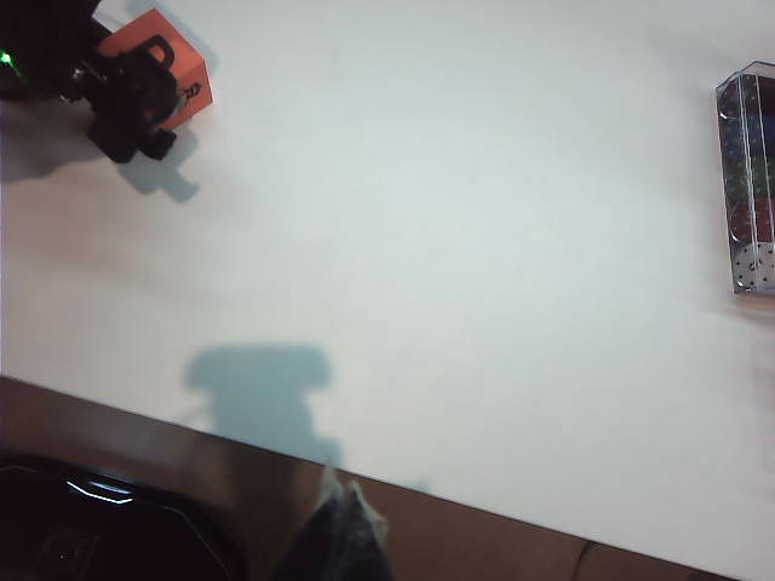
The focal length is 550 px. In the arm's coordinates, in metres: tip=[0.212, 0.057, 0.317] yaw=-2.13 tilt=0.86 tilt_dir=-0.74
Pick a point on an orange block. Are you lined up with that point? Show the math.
Orange block: at (189, 69)
Spot straight below the gripper: (291, 462)
Error right in the image ≈ -0.088 m
Error up in the image ≈ 0.250 m
Image right, in the arm's axes = (cos(yaw), sin(yaw)) = (cos(-2.13), sin(-2.13)) = (-0.531, -0.848)
Image up, in the arm's axes = (-sin(yaw), cos(yaw)) = (0.848, -0.531)
Move = error right × image right + error up × image up = -0.088 × (-0.531, -0.848) + 0.250 × (0.848, -0.531) = (0.259, -0.058) m
Target = tip + move = (0.212, 0.057) + (0.259, -0.058) = (0.471, -0.001) m
Length of the move = √(0.259² + (-0.058)²) = 0.265 m
Lined up (within 0.02 m)? 0.265 ≥ 0.02, so no
